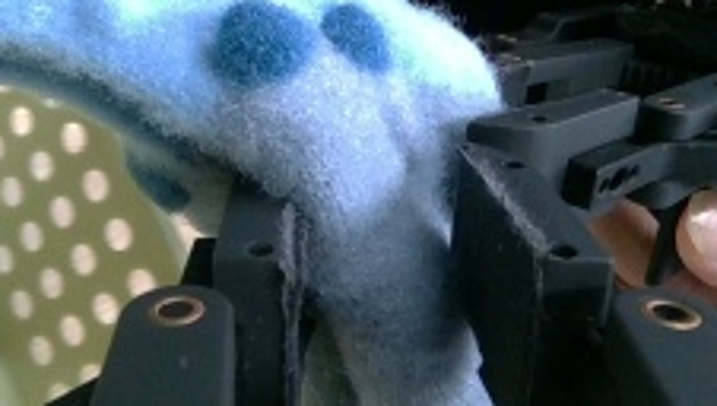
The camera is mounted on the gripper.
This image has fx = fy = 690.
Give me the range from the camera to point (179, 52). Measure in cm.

8.5

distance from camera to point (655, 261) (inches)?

6.5

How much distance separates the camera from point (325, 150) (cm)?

8.8

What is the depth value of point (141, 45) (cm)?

8.3

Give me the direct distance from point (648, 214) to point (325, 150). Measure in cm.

11.4

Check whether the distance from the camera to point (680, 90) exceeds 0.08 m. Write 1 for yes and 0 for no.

1

